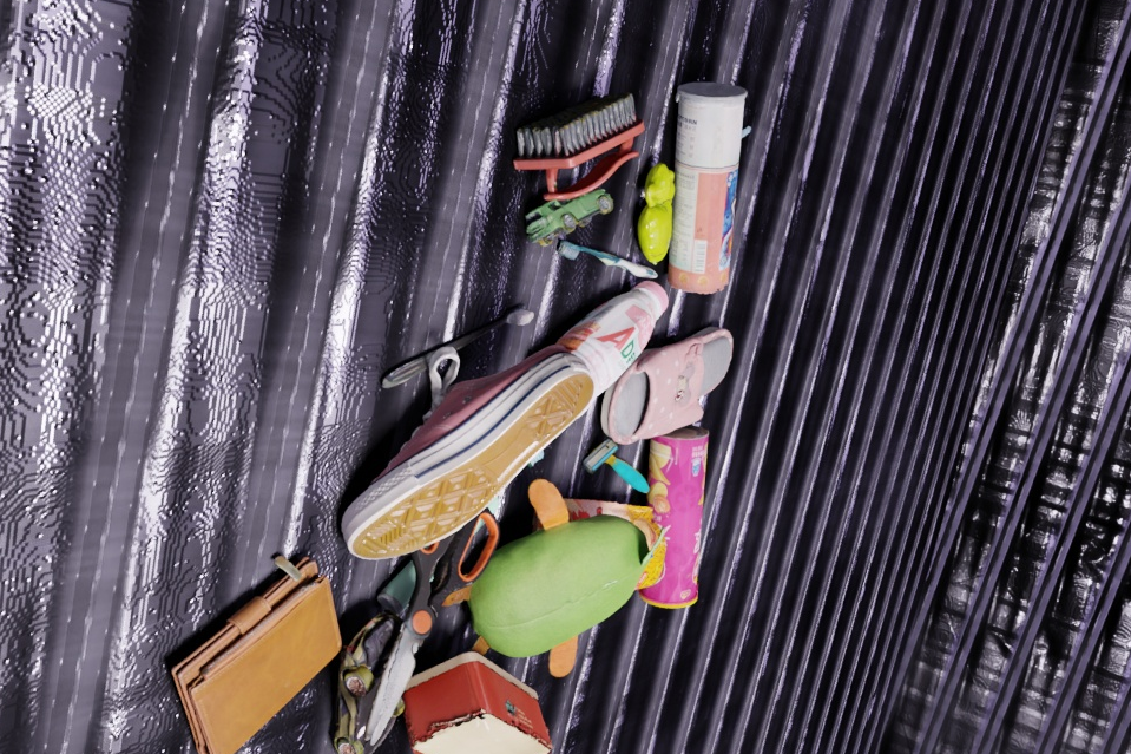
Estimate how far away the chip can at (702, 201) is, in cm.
115.2
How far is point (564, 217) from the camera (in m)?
0.957
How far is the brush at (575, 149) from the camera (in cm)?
95.9
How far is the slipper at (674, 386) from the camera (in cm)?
125.0
